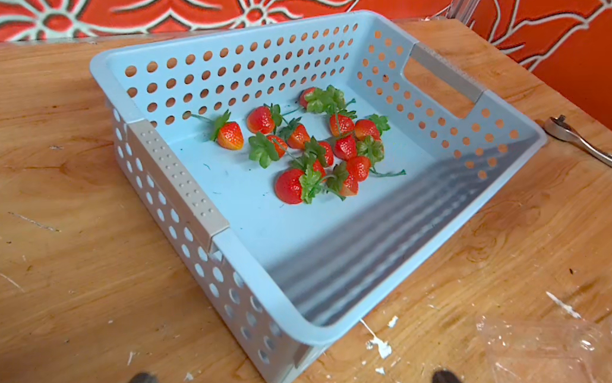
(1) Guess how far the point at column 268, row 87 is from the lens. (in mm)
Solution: ~369 mm
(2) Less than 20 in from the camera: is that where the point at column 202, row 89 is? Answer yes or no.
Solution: yes
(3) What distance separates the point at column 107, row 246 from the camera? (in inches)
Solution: ~10 in
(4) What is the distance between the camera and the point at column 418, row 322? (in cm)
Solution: ~28 cm
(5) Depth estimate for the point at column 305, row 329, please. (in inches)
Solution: ~7 in
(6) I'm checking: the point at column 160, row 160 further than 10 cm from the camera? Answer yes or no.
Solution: yes
